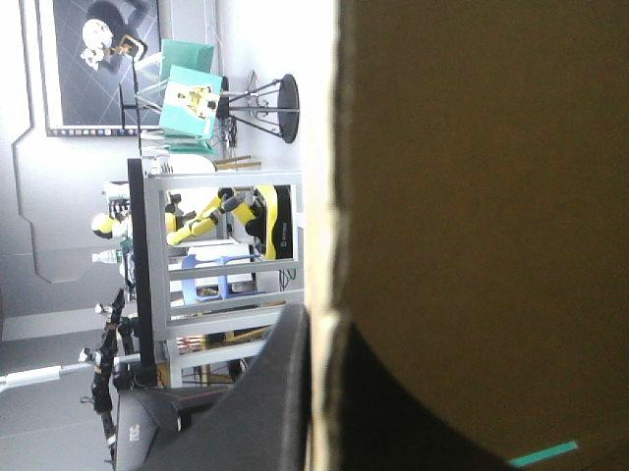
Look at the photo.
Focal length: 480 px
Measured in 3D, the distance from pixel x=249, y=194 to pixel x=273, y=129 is 0.6 meters.
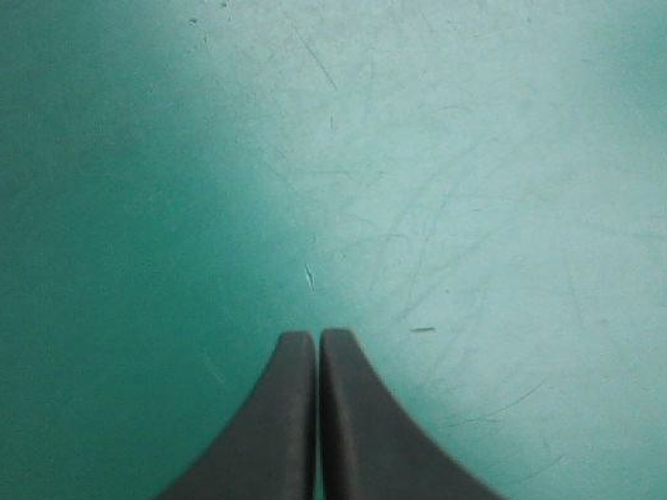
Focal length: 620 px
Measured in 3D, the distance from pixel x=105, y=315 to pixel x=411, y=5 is 0.2 meters.
